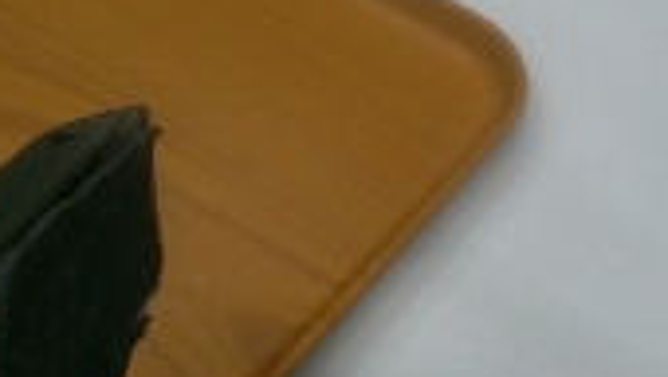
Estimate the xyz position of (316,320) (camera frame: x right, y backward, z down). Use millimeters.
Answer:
(-4, -208, 31)

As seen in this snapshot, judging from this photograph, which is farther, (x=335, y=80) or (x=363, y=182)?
(x=335, y=80)

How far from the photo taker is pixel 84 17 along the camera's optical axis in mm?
271

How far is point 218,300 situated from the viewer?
0.690 feet

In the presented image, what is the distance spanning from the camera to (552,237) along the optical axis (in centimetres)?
22.9

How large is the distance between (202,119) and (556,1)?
13.3cm

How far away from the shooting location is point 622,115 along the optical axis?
26.0cm

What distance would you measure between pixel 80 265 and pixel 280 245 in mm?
144

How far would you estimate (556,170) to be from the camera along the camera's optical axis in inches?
9.60

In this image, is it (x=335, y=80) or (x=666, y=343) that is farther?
(x=335, y=80)

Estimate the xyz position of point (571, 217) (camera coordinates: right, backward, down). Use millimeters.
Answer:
(66, -234, 8)

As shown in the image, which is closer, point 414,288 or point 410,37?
point 414,288

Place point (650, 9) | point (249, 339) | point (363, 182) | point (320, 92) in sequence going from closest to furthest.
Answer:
point (249, 339)
point (363, 182)
point (320, 92)
point (650, 9)

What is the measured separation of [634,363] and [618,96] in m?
0.094

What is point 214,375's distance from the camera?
0.198 meters

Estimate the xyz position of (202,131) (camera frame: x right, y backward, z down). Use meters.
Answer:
(-0.036, -0.244, -0.016)

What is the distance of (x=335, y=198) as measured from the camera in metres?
0.231

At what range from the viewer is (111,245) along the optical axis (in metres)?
0.084

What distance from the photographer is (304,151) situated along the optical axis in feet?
0.790

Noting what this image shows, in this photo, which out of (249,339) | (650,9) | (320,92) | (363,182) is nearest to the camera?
(249,339)

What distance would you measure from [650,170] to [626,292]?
0.147ft

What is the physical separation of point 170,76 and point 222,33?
0.078 ft

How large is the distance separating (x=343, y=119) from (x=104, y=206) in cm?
17.1
